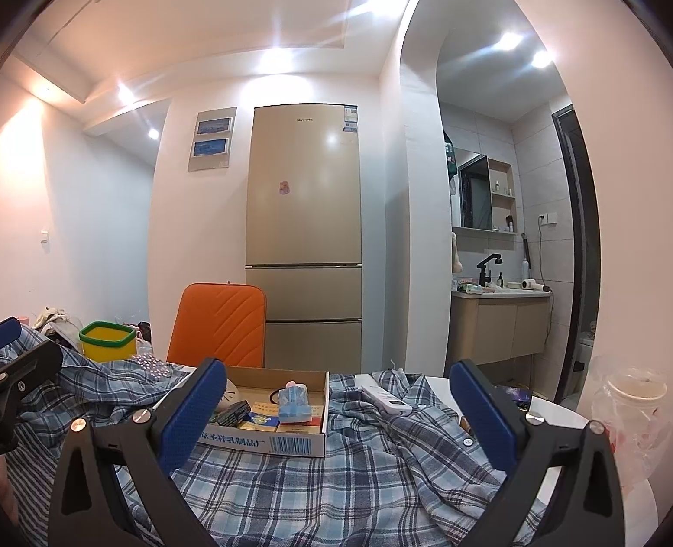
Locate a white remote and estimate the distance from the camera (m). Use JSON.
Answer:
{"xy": [387, 399], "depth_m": 0.367}

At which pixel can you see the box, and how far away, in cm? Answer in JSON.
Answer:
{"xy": [267, 442], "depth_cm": 26.3}

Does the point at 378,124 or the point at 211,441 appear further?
the point at 378,124

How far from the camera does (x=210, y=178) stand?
63.23 inches

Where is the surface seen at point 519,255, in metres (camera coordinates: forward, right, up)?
(1.773, 1.464, 0.156)

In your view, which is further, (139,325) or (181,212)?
(139,325)

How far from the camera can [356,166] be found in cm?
117.2

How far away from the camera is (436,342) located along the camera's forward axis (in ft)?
4.256

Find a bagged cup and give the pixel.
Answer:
(632, 400)

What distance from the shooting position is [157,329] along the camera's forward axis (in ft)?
5.267

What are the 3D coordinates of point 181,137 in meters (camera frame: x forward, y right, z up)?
(1.576, -1.172, 1.047)

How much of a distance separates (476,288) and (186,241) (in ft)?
5.962

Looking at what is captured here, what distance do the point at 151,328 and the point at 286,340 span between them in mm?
1236

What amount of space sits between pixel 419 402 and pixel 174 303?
5.787ft

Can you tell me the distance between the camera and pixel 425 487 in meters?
0.192

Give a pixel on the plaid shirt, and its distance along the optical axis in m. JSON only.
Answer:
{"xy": [359, 483], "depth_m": 0.220}

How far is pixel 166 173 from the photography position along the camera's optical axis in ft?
5.171

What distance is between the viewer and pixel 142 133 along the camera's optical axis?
2.043 metres

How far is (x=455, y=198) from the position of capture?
169.8cm

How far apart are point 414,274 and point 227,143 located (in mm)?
1516

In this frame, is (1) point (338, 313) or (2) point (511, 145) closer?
(1) point (338, 313)
